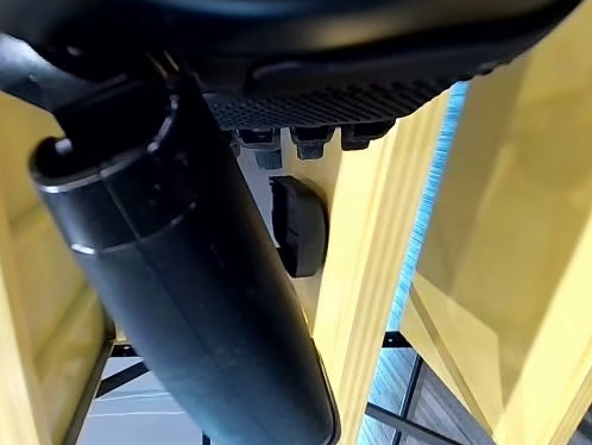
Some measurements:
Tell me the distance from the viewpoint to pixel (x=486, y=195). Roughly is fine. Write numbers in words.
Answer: sixty-eight centimetres
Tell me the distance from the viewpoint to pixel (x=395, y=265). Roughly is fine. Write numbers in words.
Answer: thirty-nine centimetres
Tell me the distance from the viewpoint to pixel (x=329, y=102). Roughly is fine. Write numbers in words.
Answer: seven centimetres
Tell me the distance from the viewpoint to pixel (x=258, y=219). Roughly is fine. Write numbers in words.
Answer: seven centimetres
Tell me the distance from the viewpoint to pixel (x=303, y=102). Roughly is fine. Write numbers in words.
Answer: seven centimetres
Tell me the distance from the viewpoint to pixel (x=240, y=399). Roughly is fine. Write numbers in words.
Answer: seven centimetres
